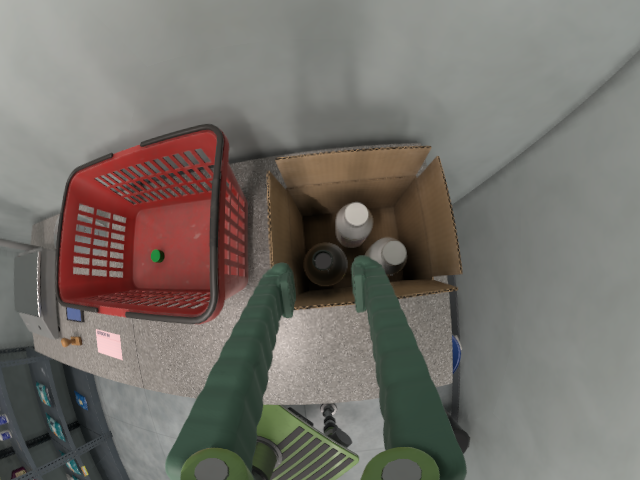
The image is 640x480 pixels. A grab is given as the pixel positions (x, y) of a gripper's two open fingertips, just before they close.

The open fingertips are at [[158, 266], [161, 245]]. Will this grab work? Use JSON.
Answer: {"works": true}

